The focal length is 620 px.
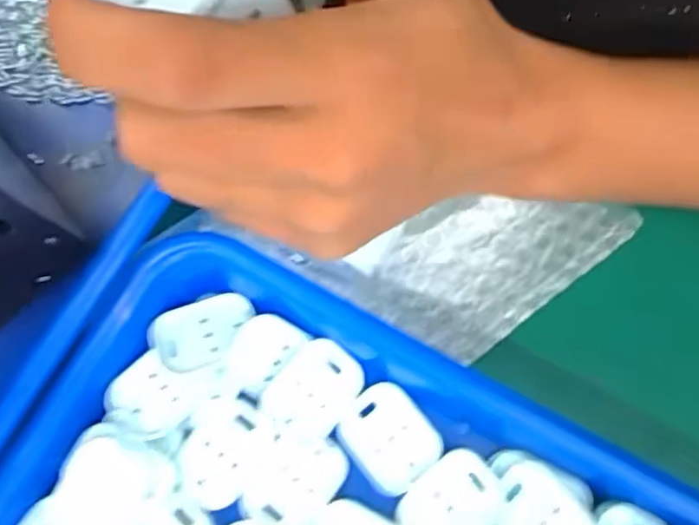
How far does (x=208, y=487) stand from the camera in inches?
9.60

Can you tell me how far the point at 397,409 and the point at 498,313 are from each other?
5.8cm

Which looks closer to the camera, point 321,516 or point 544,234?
point 321,516

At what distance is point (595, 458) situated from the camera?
0.228 meters

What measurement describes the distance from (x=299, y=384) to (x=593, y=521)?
120mm

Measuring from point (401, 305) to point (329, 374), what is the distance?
0.043m

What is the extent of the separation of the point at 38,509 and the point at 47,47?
0.658ft

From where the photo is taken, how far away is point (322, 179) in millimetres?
157

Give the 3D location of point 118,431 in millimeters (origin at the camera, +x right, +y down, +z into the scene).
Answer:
(-86, 63, 240)

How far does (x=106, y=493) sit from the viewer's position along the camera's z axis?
0.239 metres

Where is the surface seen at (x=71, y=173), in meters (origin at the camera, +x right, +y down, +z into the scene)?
(-0.121, -0.039, 0.277)

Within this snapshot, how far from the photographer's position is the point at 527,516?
22.9 cm

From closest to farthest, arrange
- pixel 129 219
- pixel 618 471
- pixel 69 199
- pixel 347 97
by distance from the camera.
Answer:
1. pixel 347 97
2. pixel 618 471
3. pixel 129 219
4. pixel 69 199

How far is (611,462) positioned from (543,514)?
0.032 m

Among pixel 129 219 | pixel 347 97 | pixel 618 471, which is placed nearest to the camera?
pixel 347 97

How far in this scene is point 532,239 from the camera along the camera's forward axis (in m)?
0.269

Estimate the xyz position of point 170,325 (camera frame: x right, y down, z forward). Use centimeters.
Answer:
(-7.1, 2.5, 25.3)

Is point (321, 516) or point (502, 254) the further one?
point (502, 254)

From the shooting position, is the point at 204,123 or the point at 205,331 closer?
the point at 204,123

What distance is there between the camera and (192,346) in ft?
0.822

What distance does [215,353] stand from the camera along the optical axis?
25.0cm

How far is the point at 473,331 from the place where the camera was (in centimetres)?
26.0
